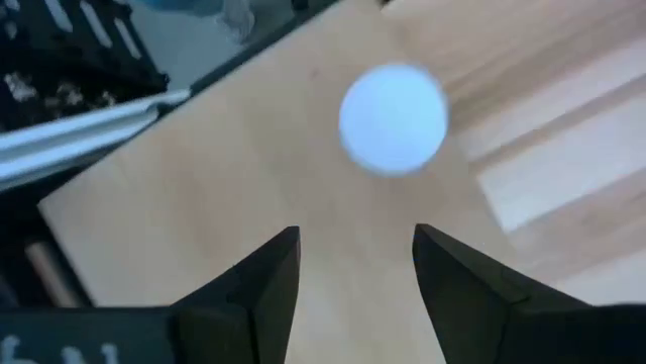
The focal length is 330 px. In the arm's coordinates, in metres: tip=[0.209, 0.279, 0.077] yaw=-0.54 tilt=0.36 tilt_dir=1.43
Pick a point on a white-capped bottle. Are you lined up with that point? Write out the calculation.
White-capped bottle: at (393, 120)
Where the gripper would land: (362, 224)
Error right in the image ≈ 0.009 m
Error up in the image ≈ 0.035 m
Image right, in the arm's axes = (cos(yaw), sin(yaw)) = (cos(-0.54), sin(-0.54)) = (0.858, -0.514)
Image up, in the arm's axes = (-sin(yaw), cos(yaw)) = (0.514, 0.858)
Move = error right · image right + error up · image up = 0.009 · (0.858, -0.514) + 0.035 · (0.514, 0.858) = (0.026, 0.025) m
Target = tip + move = (0.209, 0.279) + (0.026, 0.025) = (0.235, 0.304) m
Distance to move = √(0.026² + 0.025²) = 0.036 m
Lined up (within 0.02 m)? 0.036 ≥ 0.02, so no
